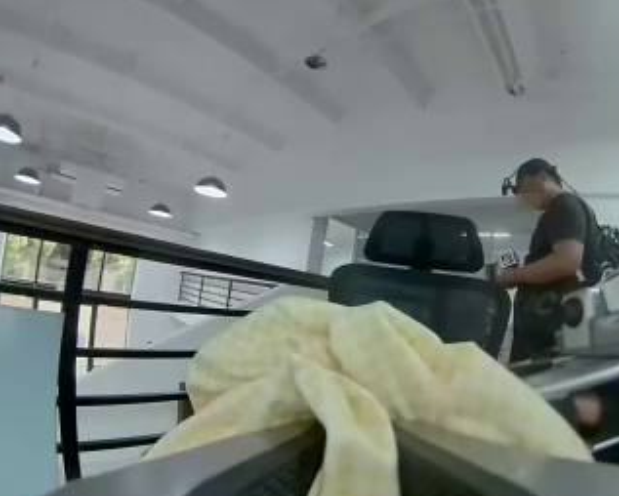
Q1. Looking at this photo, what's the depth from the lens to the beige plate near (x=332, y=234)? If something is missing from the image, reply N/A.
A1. N/A

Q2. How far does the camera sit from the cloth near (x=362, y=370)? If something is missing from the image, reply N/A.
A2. 0.3 ft.

